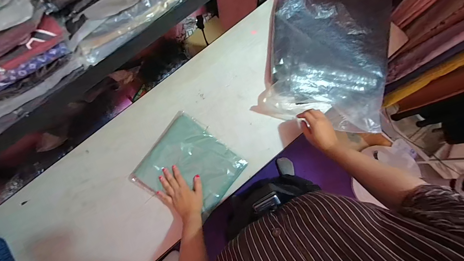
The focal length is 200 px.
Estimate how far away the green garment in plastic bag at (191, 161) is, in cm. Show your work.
Opposite edges: (205, 126), (153, 195)
Physical size: about 27.0 cm
Size in pixels = sqrt((205 - 153)^2 + (195 - 126)^2) = 86 px
Depth = focal length * physical size / size in pixels = 200 * 27.0 / 86 = 62.8 cm
